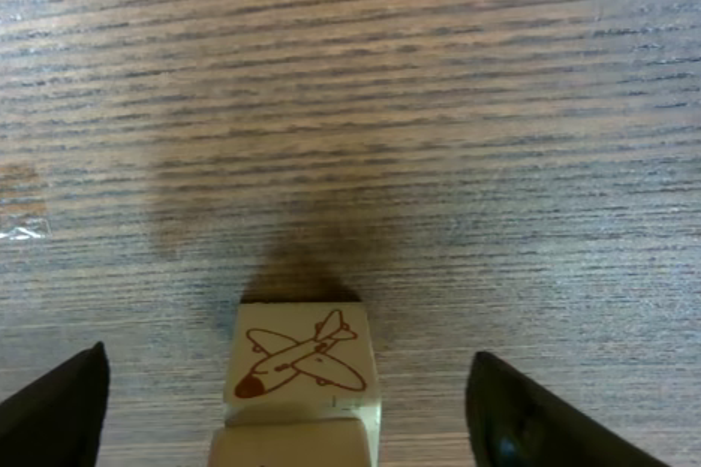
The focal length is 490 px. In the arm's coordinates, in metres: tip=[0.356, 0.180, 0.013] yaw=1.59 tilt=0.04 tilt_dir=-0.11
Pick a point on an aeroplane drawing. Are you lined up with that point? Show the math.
Aeroplane drawing: at (297, 356)
Spot straight below the gripper: (286, 374)
Error right in the image ≈ 0.002 m
Error up in the image ≈ -0.001 m
Image right, in the arm's axes = (cos(yaw), sin(yaw)) = (cos(1.59), sin(1.59)) = (-0.019, 1.000)
Image up, in the arm's axes = (-sin(yaw), cos(yaw)) = (-1.000, -0.019)
Move = error right × image right + error up × image up = 0.002 × (-0.019, 1.000) + (-0.001) × (-1.000, -0.019) = (0.001, 0.002) m
Target = tip + move = (0.356, 0.180) + (0.001, 0.002) = (0.357, 0.182) m
Length of the move = √(0.001² + 0.002²) = 0.002 m
Lined up (within 0.02 m)? 0.002 < 0.02, so yes
